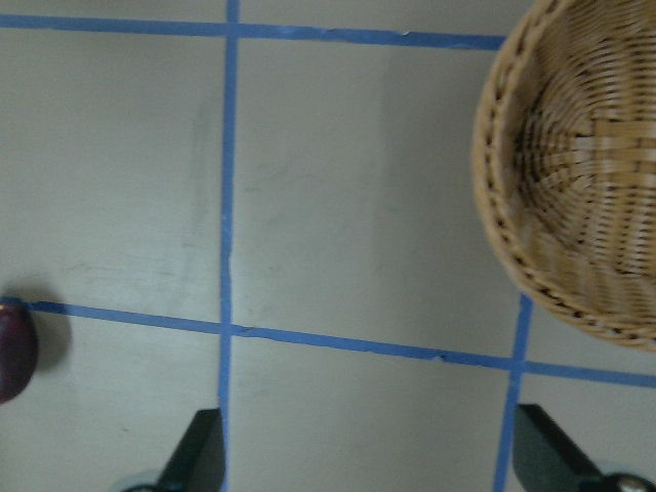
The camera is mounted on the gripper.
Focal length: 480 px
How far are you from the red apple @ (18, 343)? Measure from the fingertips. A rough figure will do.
Something like 37 cm.
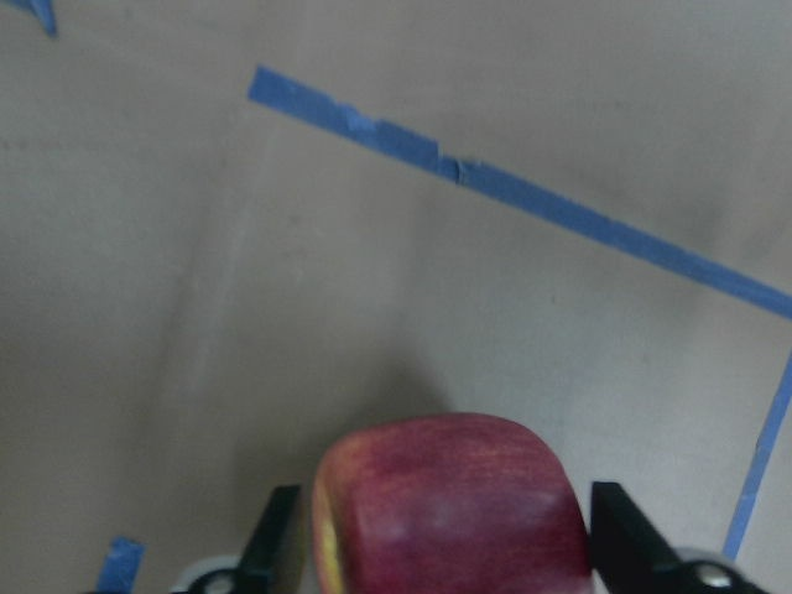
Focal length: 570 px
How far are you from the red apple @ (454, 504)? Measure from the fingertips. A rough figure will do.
Something like 3 cm.
